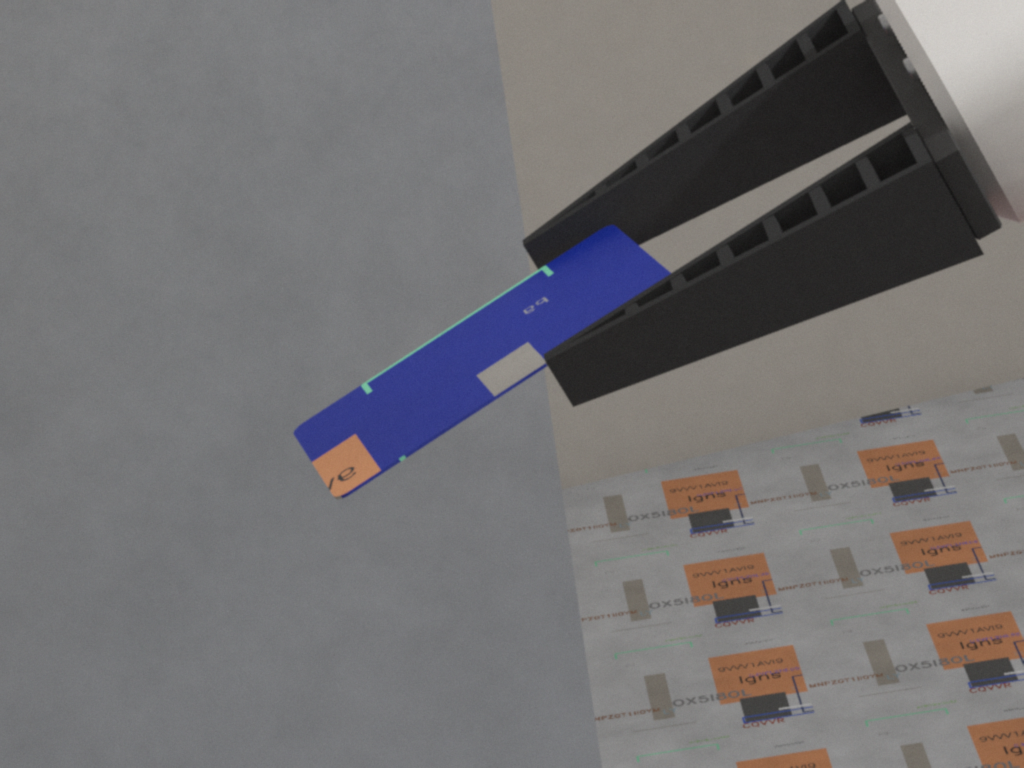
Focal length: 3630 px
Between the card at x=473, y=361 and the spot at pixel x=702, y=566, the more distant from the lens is the spot at pixel x=702, y=566.
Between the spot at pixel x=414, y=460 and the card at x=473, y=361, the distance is 4.5 feet.
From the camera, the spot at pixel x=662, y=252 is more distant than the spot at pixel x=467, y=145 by 4.4 feet.
